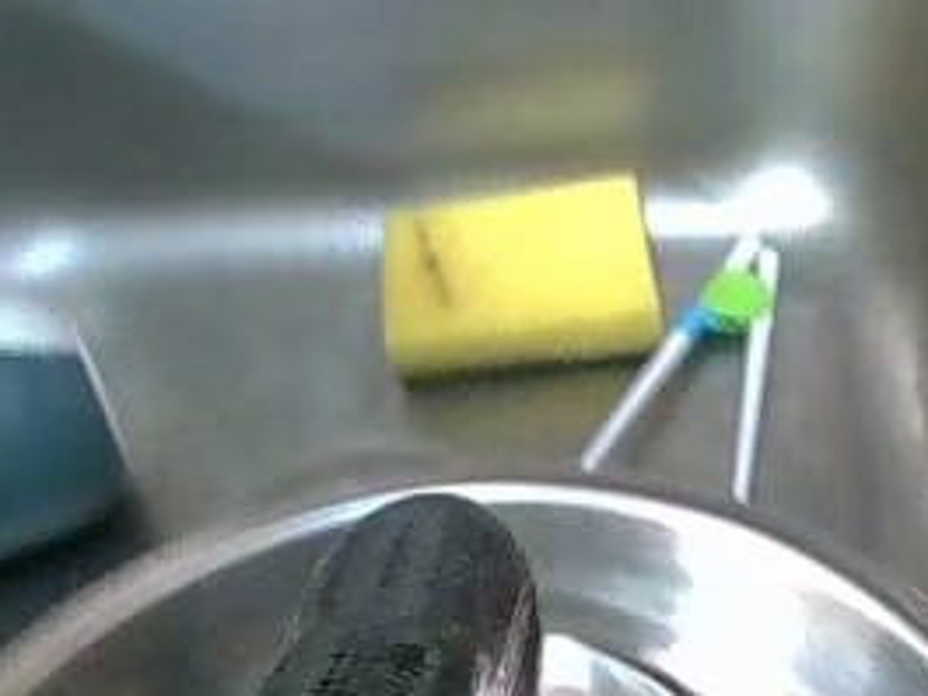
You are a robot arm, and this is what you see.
Prompt: I need the width of the yellow sponge at (x=537, y=274).
Response: 0.092m.

Prompt: The yellow sponge at (x=537, y=274) is how far from the camera?
Response: 0.486m.

